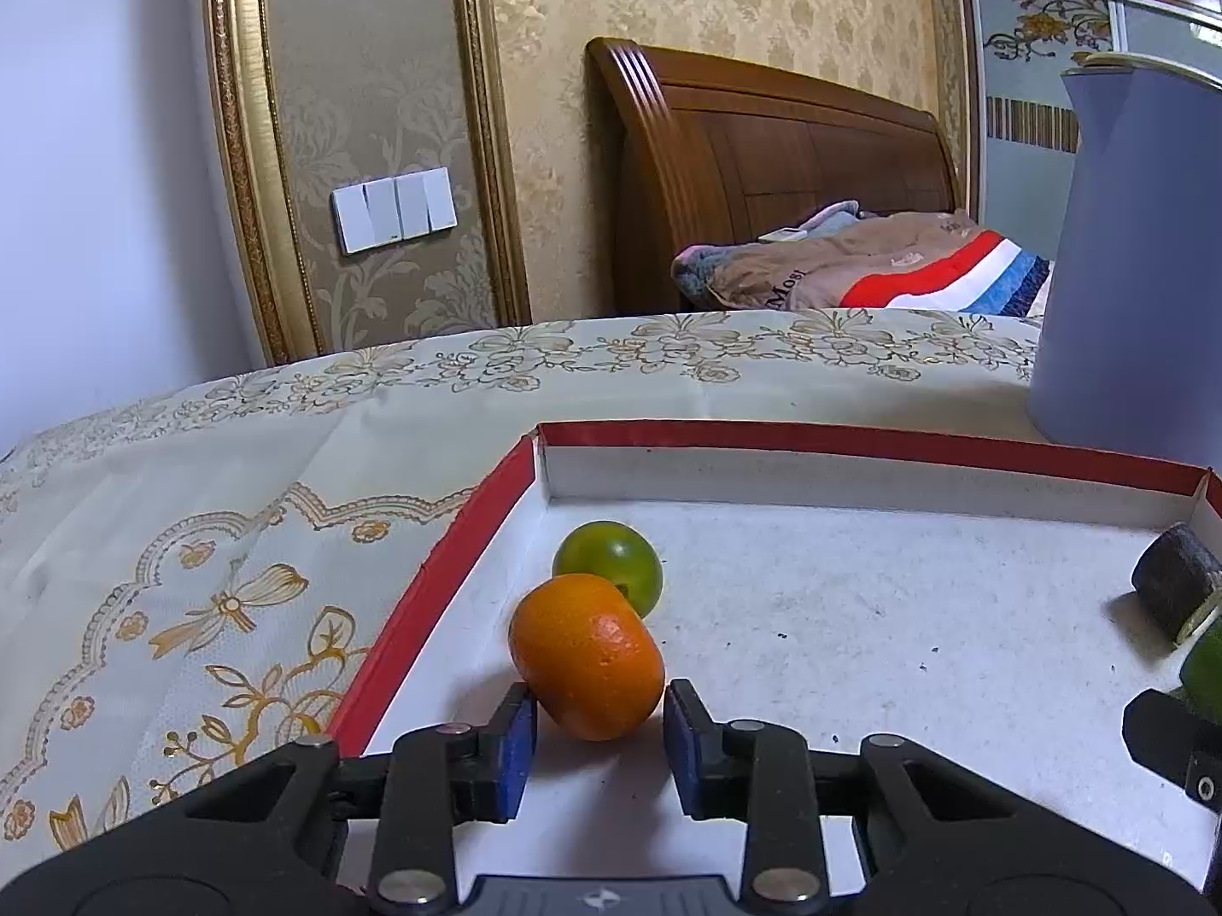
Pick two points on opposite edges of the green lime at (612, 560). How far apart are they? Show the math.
True size ≈ 3.4 cm
Edge pixels: (565, 538), (662, 585)
Size in pixels = √((662 − 565)² + (585 − 538)²) = 108 px
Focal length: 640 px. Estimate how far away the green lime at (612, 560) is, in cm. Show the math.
Depth = focal length × true size / size in pixels = 640 × 3.4 / 108 = 20.1 cm
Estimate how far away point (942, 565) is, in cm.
21.2
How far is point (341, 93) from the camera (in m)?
0.607
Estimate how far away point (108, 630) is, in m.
0.221
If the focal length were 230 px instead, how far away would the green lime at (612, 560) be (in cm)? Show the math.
Depth = focal length × true size / size in pixels = 230 × 3.4 / 108 = 7.2 cm
